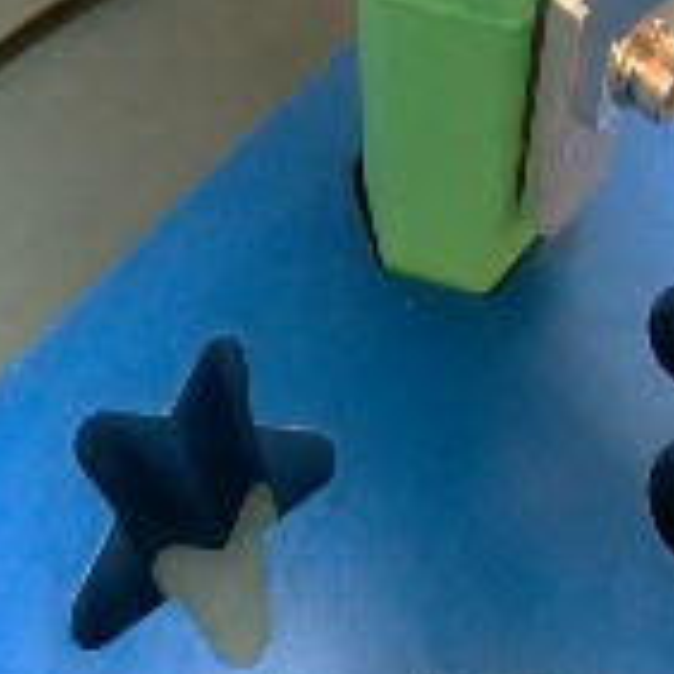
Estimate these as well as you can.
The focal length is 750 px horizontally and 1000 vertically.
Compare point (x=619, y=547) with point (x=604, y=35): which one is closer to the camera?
Point (x=604, y=35)
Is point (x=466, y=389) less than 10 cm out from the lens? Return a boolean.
False
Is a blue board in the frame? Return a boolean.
True
